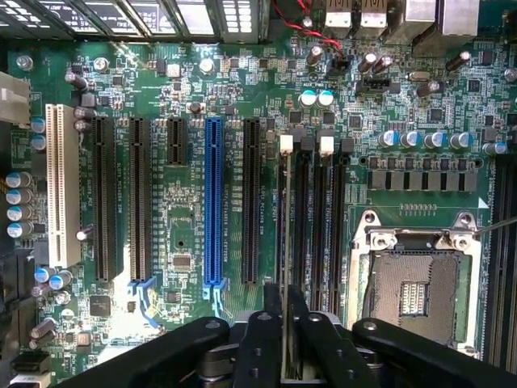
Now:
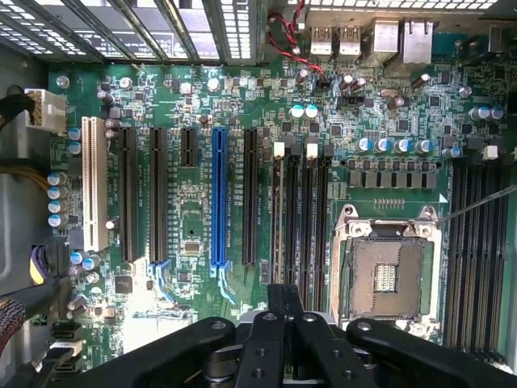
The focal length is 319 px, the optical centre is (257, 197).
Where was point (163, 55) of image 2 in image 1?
[146, 30]
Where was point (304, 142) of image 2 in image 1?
[316, 136]
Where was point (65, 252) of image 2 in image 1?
[29, 268]
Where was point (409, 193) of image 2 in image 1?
[442, 197]
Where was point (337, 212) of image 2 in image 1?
[355, 220]
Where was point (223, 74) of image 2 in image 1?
[218, 54]
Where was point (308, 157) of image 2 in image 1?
[322, 153]
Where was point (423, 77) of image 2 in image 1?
[463, 55]
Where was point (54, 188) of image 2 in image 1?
[14, 191]
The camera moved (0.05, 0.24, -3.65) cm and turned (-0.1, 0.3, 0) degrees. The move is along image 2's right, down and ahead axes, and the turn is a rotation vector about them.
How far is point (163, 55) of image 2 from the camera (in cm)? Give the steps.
Same point in image 1: (146, 30)
Lens distortion: small
Corrected for the turn = (146, 30) rotated by (0.1, -0.3, 0) degrees = (144, 29)
Shift in y = 29 - 55 = -26 px
Pixels from centre = 29 - 197 = -168 px
Depth = (focal length × move down - pixels from centre × move ahead) / shift = (319 × 0.24 - (-168) × (-3.65)) / (-26) = (76.56 - 613.2) / (-26) = -536.64 / (-26) = 20.6 cm
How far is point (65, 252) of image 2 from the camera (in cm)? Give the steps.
Same point in image 1: (29, 268)
Lens distortion: small
Corrected for the turn = (29, 268) rotated by (0.1, -0.3, 0) degrees = (27, 268)
Shift in x = 27 - 65 = -38 px
Pixels from centre = 27 - 257 = -230 px
Depth = (focal length × move right - pixels from centre × move ahead) / shift = (319 × 0.05 - (-230) × (-3.65)) / (-38) = (15.95 - 839.5) / (-38) = -823.55 / (-38) = 21.7 cm
